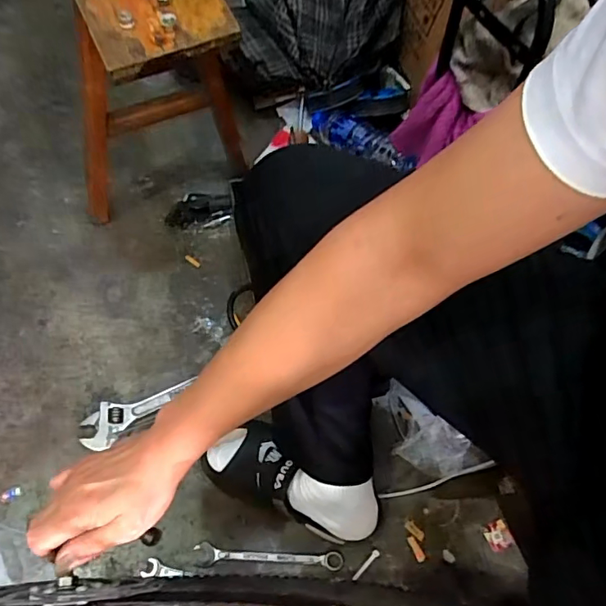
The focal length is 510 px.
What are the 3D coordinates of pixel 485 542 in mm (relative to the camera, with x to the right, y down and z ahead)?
(266, 356, 748)

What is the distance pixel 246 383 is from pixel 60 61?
3.182 ft

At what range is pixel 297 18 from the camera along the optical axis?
99.8cm

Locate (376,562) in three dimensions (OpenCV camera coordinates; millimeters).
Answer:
(105, 378, 714)

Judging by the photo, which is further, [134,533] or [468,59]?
[468,59]

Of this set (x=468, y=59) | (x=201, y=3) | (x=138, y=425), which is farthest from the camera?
(x=138, y=425)

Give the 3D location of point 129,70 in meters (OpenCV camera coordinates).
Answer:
(-0.187, -0.245, 0.554)

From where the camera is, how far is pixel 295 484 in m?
0.659

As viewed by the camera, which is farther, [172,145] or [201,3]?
[172,145]

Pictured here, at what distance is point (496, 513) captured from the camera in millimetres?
773

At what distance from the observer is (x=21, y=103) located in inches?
40.00

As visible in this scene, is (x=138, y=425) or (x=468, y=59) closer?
(x=468, y=59)

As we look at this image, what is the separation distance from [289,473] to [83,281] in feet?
1.628

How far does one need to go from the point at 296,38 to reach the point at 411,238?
811mm

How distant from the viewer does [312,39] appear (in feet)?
3.326

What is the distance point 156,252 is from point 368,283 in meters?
0.636

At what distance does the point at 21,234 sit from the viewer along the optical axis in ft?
2.910

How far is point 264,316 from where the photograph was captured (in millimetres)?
371

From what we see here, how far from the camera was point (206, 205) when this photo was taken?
3.073 ft

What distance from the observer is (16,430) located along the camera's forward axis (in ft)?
2.387

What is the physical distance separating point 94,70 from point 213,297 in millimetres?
382

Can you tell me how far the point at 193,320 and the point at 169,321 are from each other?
0.135 ft

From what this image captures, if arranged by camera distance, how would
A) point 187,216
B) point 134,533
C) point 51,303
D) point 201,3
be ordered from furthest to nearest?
point 187,216
point 51,303
point 201,3
point 134,533
